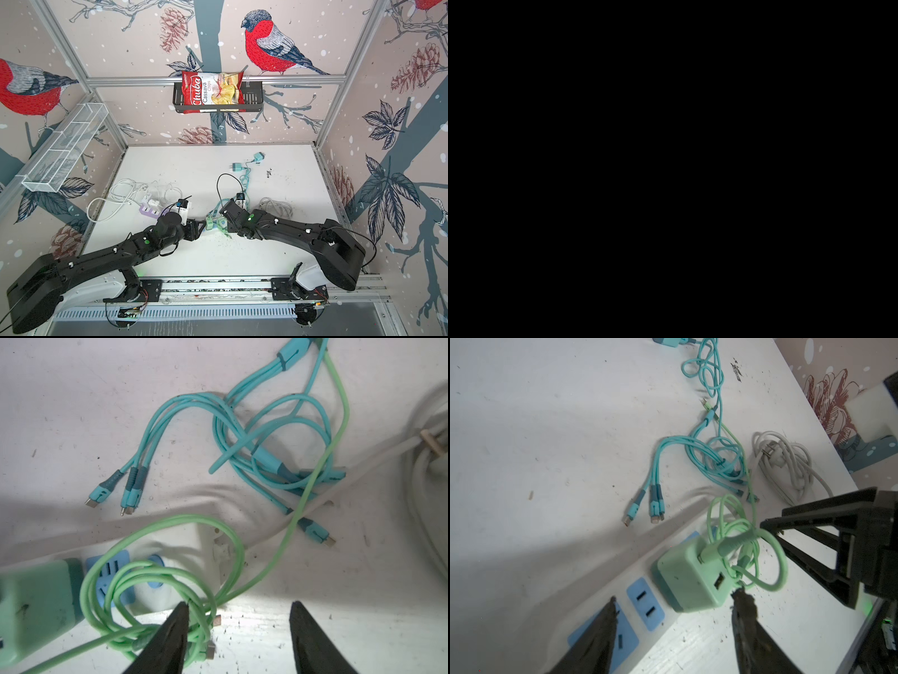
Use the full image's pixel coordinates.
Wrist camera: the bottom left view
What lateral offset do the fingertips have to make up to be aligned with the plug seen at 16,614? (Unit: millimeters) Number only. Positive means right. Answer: -113
